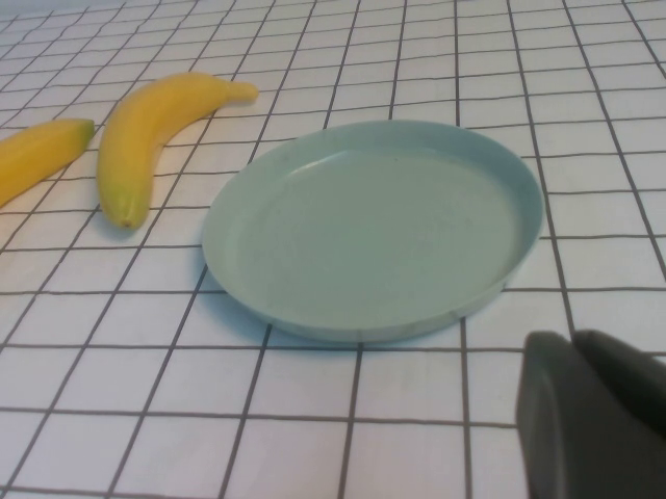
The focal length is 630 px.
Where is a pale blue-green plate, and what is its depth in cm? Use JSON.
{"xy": [376, 231], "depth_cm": 36.7}
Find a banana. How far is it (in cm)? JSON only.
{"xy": [156, 111], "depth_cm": 45.1}
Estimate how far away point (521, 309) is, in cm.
31.0
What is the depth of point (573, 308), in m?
0.306
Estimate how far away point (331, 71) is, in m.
0.551
